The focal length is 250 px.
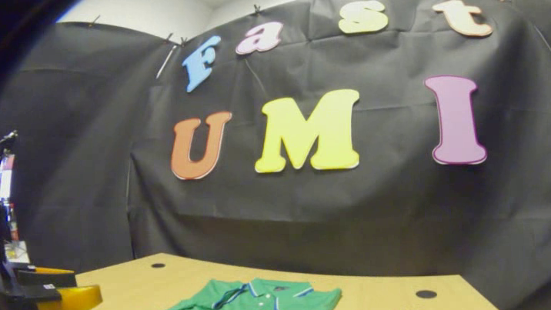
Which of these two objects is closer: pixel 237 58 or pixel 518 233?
pixel 518 233

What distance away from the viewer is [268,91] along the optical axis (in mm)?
930

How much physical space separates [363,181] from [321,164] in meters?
0.14

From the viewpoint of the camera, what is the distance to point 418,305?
37.2 centimetres

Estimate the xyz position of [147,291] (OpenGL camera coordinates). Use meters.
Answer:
(-0.384, -0.371, -0.511)

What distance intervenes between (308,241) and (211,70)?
3.197 feet

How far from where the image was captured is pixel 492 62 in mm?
518

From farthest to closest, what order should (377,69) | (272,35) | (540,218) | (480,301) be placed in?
(272,35), (377,69), (540,218), (480,301)

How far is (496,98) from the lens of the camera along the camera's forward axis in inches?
19.68

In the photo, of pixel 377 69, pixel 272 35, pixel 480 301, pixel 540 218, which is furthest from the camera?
pixel 272 35

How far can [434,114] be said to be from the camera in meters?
0.59

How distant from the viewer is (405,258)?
1.866ft

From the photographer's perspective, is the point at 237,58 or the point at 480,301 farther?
the point at 237,58

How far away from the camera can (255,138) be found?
88.8 centimetres

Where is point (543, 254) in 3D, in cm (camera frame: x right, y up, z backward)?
(73.4, -26.3, -31.5)

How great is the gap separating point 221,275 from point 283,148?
1.648 ft

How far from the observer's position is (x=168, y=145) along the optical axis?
1.07m

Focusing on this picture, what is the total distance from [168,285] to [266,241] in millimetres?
359

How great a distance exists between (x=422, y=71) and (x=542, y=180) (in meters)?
0.54

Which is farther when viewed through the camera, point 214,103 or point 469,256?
point 214,103

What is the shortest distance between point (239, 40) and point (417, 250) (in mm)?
1255

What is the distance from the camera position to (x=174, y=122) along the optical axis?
110.8 cm

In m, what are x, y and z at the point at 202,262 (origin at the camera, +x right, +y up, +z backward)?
(-0.290, -0.419, -0.801)
